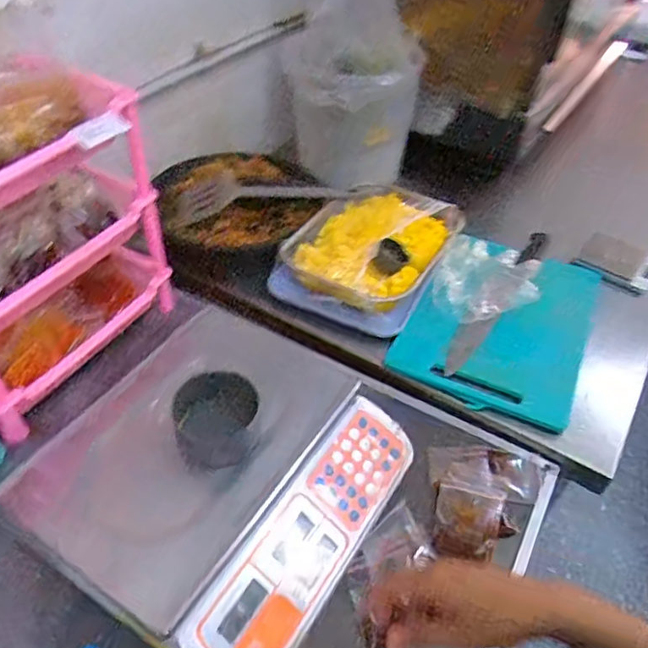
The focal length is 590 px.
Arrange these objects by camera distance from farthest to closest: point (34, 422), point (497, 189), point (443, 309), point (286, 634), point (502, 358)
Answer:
1. point (497, 189)
2. point (502, 358)
3. point (443, 309)
4. point (34, 422)
5. point (286, 634)

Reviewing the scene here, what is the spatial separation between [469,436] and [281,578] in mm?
313

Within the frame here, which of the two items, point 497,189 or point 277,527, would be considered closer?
point 277,527

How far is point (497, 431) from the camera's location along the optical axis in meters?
0.76

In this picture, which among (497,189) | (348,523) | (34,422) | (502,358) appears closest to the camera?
(348,523)

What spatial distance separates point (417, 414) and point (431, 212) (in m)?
0.37

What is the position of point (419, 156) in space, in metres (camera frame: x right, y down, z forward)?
(0.195, -0.344, 1.193)

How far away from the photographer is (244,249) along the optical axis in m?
0.88

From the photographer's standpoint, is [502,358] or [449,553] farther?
[502,358]

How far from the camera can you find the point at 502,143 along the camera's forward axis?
1253 mm

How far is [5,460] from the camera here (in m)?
0.70

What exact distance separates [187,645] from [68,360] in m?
0.40

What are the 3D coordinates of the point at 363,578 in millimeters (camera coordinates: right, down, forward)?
(41, 262, 607)

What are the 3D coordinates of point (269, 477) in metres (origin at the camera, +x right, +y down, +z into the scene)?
(-0.058, 0.165, 0.632)

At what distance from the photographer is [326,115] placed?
1.16 m

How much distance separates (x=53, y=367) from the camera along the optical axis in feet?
2.44

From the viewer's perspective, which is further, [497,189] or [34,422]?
[497,189]

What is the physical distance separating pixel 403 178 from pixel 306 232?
40.0 centimetres

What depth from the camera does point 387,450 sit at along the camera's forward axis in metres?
0.68

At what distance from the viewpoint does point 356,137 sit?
1.16 meters

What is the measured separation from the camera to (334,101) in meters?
1.10

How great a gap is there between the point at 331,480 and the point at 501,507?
0.21 meters

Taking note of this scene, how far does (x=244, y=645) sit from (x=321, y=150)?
0.99 m
